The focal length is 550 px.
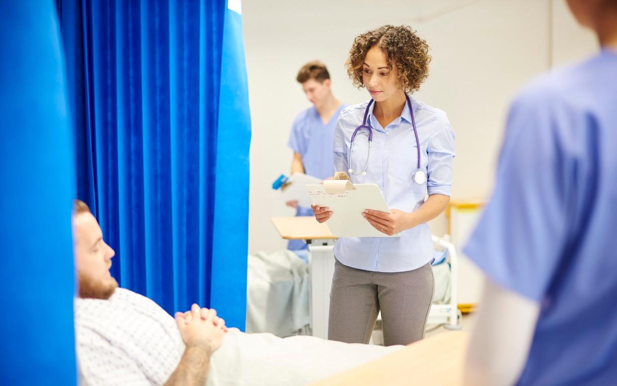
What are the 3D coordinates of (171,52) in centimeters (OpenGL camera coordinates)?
(-46, 47, -185)

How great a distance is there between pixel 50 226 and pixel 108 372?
479 millimetres

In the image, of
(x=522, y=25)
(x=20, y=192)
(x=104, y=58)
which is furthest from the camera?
(x=522, y=25)

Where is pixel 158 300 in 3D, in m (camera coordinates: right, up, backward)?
(-0.54, -0.39, -1.97)

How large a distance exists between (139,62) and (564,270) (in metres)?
1.60

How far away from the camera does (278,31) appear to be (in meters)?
4.66

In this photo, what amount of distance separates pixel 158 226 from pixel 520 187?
1.55m

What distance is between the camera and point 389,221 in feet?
5.77

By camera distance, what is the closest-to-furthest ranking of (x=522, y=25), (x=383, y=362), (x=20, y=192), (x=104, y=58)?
(x=20, y=192) < (x=383, y=362) < (x=104, y=58) < (x=522, y=25)

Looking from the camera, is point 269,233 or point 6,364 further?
point 269,233

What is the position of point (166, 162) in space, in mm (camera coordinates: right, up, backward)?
(-490, 104, -1887)

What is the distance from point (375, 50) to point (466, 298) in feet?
9.05

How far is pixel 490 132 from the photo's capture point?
4.68 meters

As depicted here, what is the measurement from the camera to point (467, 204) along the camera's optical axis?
4.23m

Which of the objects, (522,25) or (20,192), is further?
(522,25)

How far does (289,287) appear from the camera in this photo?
3289 mm

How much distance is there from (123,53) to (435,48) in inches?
131

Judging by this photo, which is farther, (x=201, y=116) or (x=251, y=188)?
(x=251, y=188)

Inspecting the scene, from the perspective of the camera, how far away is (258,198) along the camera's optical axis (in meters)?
4.78

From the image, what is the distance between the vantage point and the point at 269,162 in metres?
4.77

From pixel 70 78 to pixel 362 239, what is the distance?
1122 millimetres

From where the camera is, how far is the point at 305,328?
332 centimetres

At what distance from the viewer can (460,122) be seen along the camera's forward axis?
15.3ft
